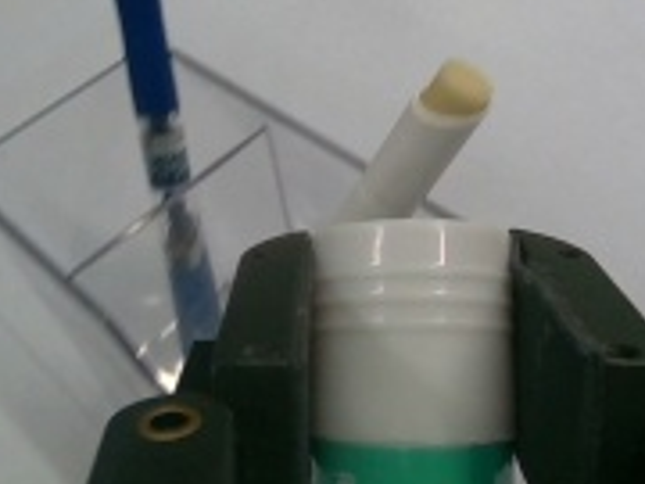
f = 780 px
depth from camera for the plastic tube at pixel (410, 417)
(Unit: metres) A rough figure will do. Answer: Close to 0.08 metres.
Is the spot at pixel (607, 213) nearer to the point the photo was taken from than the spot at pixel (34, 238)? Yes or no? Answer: No.
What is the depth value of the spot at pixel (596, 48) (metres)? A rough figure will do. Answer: Roughly 0.33 metres.
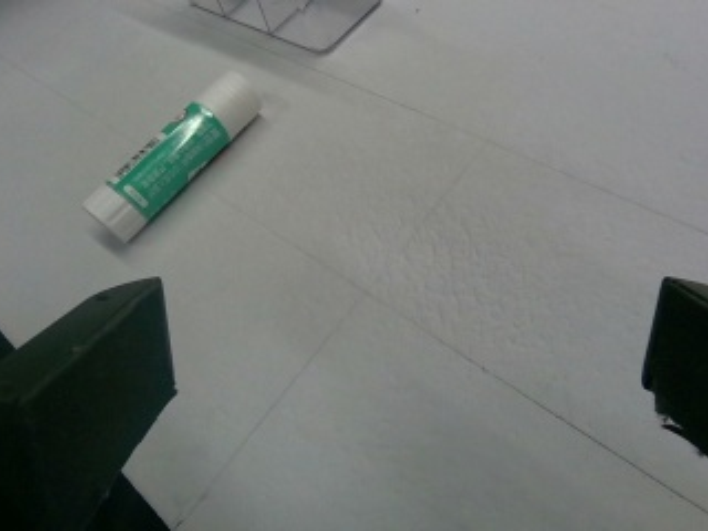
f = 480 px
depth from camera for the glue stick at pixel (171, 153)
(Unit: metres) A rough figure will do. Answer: Close to 0.22 metres.
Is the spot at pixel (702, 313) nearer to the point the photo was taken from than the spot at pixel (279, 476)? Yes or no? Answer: Yes.
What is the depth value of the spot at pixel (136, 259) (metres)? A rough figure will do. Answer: Roughly 0.22 metres.
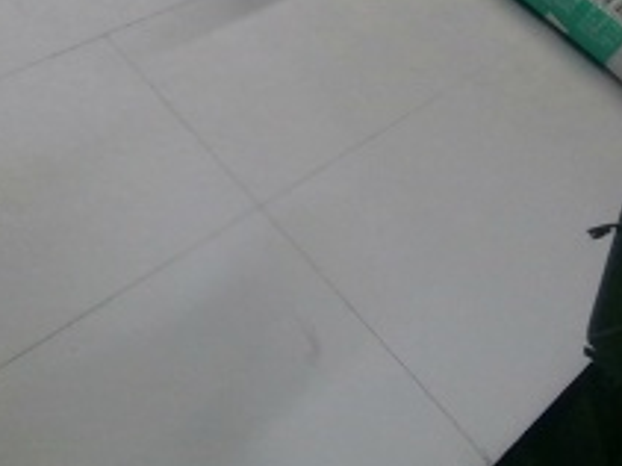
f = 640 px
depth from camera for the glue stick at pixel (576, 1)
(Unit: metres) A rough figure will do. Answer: Close to 0.30 metres.
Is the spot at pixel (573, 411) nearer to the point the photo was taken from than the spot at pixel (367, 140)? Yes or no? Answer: Yes.
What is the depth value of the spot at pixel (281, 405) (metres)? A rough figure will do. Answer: Roughly 0.18 metres.
